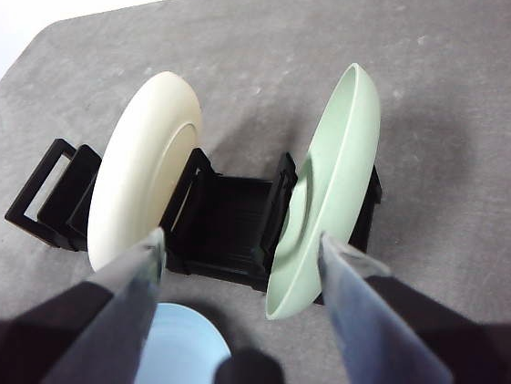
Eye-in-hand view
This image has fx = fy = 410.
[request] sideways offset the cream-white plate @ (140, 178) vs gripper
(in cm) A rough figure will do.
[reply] Left: 8 centimetres.
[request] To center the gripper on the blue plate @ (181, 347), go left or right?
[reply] Left.
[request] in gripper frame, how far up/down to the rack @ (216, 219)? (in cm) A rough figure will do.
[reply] Down: 15 centimetres.
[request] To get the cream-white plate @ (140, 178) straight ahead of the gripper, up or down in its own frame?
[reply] Down.
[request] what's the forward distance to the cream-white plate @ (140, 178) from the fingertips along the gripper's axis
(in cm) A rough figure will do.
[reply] About 17 centimetres.
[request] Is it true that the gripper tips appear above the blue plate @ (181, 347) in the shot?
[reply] Yes.
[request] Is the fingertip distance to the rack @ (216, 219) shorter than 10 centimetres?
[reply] No.
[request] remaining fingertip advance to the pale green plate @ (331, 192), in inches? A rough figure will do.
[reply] About 3 inches.
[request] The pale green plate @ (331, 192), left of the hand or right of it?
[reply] Right.
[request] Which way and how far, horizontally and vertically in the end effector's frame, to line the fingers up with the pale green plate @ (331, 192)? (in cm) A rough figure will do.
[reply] Right: 5 centimetres; down: 2 centimetres.
